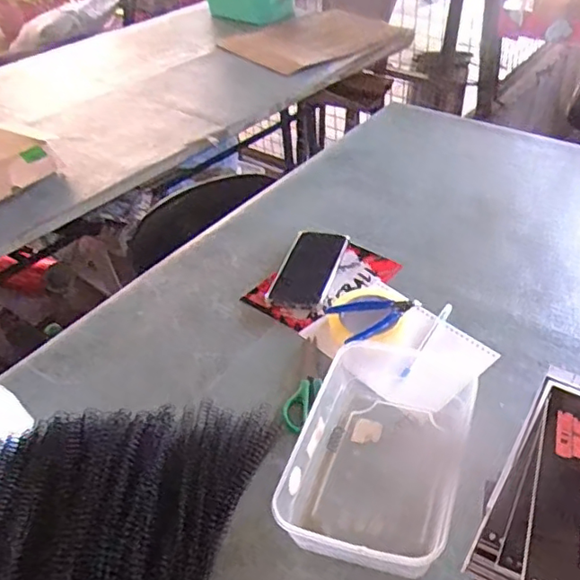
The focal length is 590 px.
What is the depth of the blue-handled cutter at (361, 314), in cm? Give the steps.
Edges: (330, 327), (413, 302)
Physical size across the line of sight ≈ 11.4 cm
Apparent size = √((413 − 330)² + (327 − 302)²) = 87 px
Distance = focal length × physical size ÷ apparent size = 590 × 11.4 ÷ 87 = 77.3 cm
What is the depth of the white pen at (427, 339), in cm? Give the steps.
Edges: (451, 304), (400, 378)
Physical size across the line of sight ≈ 11.5 cm
Apparent size = √((451 − 400)² + (378 − 304)²) = 90 px
Distance = focal length × physical size ÷ apparent size = 590 × 11.5 ÷ 90 = 75.4 cm
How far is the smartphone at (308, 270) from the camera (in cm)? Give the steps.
Edges: (323, 232), (291, 308)
Physical size across the line of sight ≈ 12.0 cm
Apparent size = √((323 − 291)² + (308 − 232)²) = 82 px
Distance = focal length × physical size ÷ apparent size = 590 × 12.0 ÷ 82 = 86.3 cm
